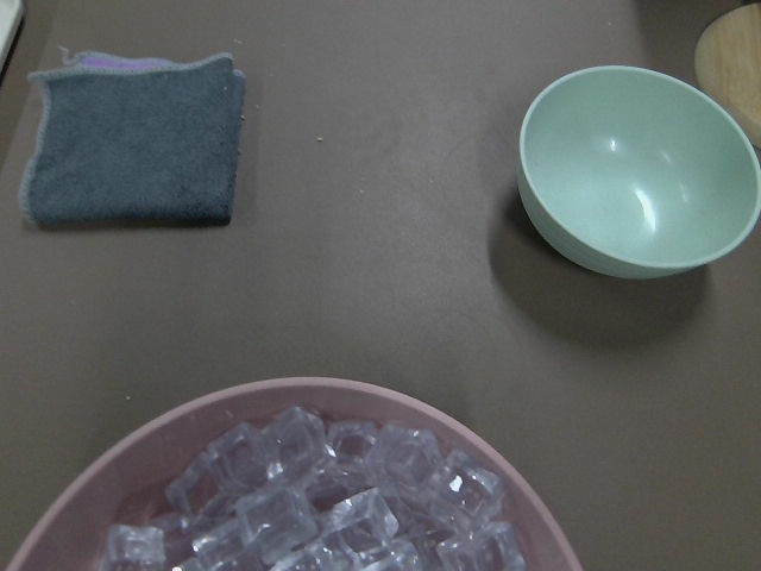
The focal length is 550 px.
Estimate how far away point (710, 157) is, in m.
0.327
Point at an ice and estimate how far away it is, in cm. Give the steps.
Pixel: (133, 547)
Edges: (106, 547), (163, 547)
Apparent size = 163 − 106 = 57 px
Physical size ≈ 2.0 cm
Distance from the camera = focal length × physical size / apparent size = 550 × 2.0 / 57 = 19.3 cm
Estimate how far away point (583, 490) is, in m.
0.284
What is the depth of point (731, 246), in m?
0.282
